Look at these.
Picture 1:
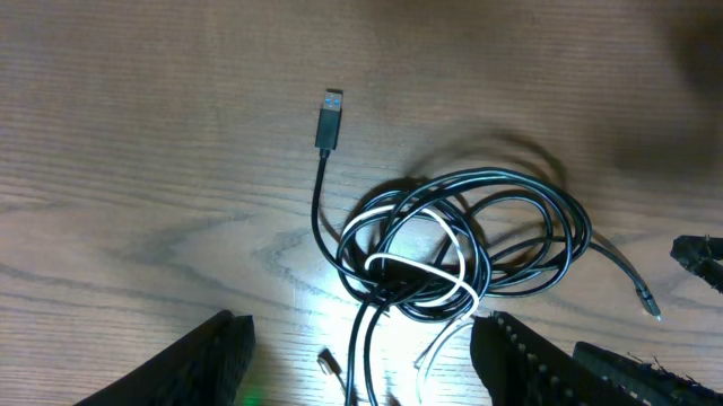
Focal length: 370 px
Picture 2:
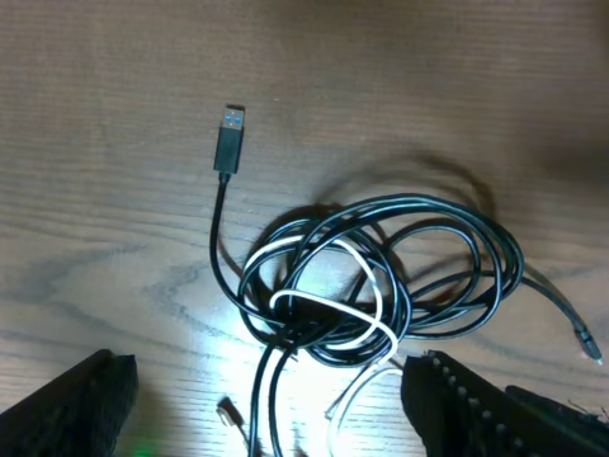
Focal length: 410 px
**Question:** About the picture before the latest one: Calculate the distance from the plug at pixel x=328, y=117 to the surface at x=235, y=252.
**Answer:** about 12.9 centimeters

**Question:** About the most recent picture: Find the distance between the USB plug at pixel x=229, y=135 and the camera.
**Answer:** about 25.4 centimeters

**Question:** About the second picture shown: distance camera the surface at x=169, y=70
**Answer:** about 25.0 centimeters

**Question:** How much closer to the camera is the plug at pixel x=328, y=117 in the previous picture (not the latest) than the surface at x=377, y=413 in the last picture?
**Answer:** 4.9 centimeters

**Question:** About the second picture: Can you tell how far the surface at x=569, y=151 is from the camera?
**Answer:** about 27.2 centimeters

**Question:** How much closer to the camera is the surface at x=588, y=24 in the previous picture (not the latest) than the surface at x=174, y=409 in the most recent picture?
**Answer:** 5.6 centimeters

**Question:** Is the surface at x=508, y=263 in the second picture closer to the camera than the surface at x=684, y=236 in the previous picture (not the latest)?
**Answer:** no

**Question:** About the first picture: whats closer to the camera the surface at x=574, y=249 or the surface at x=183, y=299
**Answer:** the surface at x=574, y=249

